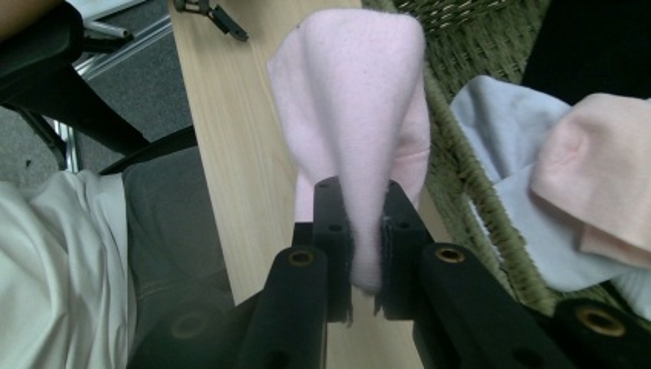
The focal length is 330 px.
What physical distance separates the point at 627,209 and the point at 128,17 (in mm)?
1711

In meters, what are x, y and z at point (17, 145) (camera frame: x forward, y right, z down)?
(1.386, -1.285, -0.162)

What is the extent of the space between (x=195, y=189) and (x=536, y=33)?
376 millimetres

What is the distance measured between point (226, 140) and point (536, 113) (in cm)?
25.9

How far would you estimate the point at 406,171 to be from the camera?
127 mm

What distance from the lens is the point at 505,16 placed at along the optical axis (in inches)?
10.85

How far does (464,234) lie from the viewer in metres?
0.20

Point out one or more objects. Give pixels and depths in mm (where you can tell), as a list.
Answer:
- pink cloth (353,122): 91 mm
- light blue cloth (507,200)
- peach cloth (596,174): 195 mm

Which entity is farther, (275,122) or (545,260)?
(275,122)

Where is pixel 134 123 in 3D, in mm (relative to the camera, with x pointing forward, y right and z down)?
(1246, -715, -226)

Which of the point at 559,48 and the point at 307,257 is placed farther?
the point at 559,48

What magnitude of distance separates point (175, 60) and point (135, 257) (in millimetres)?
1086

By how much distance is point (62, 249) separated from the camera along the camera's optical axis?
0.34 metres

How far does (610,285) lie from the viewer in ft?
0.70

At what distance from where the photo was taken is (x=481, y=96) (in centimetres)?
23.0

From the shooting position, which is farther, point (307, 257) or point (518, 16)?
point (518, 16)

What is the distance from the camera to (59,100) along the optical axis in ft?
1.45

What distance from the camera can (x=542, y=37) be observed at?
0.851 ft
